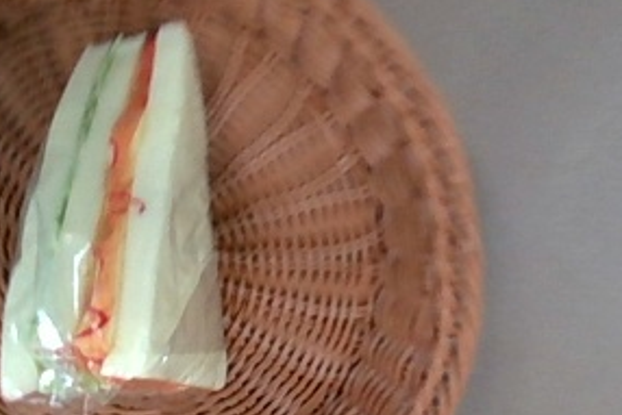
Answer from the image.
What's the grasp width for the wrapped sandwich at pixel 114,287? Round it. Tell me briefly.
Approximately 7 cm.
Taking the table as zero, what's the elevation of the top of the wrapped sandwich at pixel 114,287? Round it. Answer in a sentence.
It reaches 13 cm.
